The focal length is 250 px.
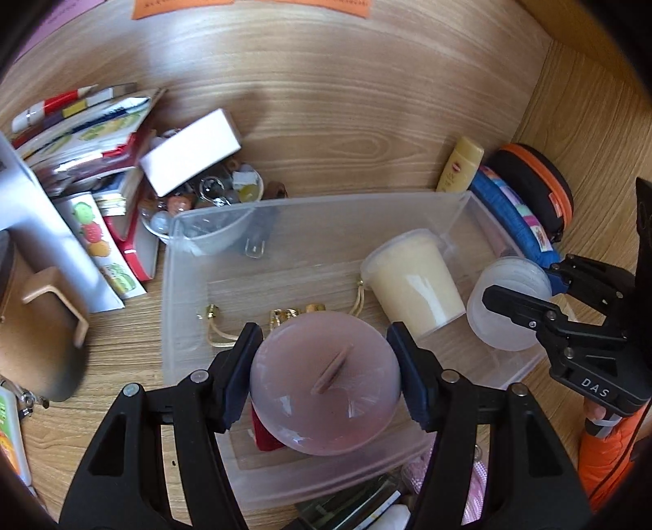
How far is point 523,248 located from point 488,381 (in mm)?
169

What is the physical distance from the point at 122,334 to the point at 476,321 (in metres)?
0.281

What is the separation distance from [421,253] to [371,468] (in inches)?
5.22

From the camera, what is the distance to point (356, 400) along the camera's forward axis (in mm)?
78

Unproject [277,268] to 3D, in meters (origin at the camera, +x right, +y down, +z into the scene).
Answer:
(-0.043, 0.004, 0.215)

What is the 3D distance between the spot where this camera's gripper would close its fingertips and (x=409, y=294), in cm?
5.9

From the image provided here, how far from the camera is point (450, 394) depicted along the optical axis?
0.066m

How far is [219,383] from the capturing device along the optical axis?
0.073 metres

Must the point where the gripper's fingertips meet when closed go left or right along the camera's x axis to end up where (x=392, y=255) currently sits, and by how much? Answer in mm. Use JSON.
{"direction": "right", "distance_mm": 42}

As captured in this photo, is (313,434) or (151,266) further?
(151,266)

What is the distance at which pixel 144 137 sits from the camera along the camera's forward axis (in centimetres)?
12.8

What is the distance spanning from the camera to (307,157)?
259 mm

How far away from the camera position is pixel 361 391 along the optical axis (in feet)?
0.261

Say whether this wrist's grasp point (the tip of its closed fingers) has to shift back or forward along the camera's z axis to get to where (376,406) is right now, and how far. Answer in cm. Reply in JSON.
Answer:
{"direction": "back", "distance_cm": 5.3}

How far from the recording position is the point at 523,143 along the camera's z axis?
291 millimetres

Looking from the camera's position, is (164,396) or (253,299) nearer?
(164,396)

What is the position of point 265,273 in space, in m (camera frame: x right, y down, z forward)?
(-0.052, 0.008, 0.211)

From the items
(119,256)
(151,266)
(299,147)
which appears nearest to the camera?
(119,256)

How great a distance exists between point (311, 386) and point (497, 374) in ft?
0.674

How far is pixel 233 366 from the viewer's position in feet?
0.271

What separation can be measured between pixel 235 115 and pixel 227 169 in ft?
0.198

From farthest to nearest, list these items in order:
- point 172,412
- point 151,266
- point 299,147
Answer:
point 299,147
point 151,266
point 172,412

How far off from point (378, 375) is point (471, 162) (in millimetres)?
309

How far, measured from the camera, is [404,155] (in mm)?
297

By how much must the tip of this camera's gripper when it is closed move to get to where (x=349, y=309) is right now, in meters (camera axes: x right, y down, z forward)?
(0.020, 0.002, 0.074)

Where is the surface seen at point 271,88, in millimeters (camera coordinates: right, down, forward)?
(-51, -163, 186)
